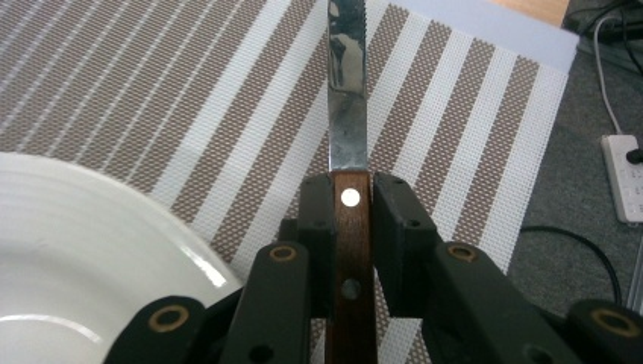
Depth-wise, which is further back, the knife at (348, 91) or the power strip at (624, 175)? power strip
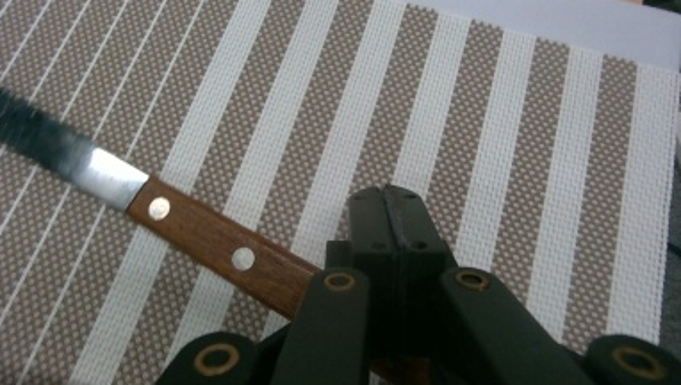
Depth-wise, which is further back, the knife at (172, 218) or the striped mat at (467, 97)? striped mat
